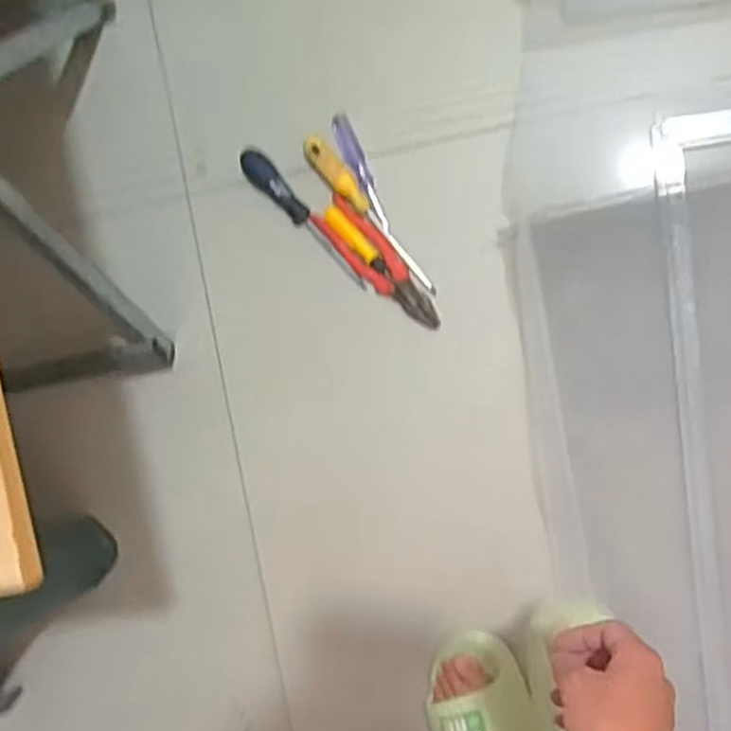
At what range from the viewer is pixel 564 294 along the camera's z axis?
86.2 cm

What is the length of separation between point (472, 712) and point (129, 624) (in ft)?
1.535

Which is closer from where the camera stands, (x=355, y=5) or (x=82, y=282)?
(x=82, y=282)

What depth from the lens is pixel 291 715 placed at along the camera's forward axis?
0.968m

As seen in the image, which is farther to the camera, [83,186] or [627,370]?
[83,186]

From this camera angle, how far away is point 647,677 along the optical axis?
0.418m

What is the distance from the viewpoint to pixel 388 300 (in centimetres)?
91.9

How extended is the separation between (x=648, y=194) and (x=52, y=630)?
93.7cm

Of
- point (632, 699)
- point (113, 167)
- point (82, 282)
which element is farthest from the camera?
point (113, 167)

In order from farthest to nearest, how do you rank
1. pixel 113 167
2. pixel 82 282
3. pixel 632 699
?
pixel 113 167 → pixel 82 282 → pixel 632 699

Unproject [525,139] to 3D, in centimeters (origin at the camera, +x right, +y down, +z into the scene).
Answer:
(18.4, -25.7, 85.7)

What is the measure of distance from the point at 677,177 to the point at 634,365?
0.219m

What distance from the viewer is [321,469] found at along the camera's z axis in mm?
969

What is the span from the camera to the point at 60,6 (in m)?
0.944

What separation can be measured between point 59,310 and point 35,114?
0.301 m

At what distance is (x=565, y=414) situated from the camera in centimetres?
86.4

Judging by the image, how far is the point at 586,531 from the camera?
85.8cm

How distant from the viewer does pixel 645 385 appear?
841 mm

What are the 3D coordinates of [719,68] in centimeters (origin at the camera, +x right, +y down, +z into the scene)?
(40.3, -33.8, 83.5)

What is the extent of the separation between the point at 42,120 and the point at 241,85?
0.256 meters

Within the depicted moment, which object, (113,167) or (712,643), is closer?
(712,643)

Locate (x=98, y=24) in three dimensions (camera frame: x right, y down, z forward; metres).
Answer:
(-0.323, -0.418, 0.976)

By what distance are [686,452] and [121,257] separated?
2.354 feet
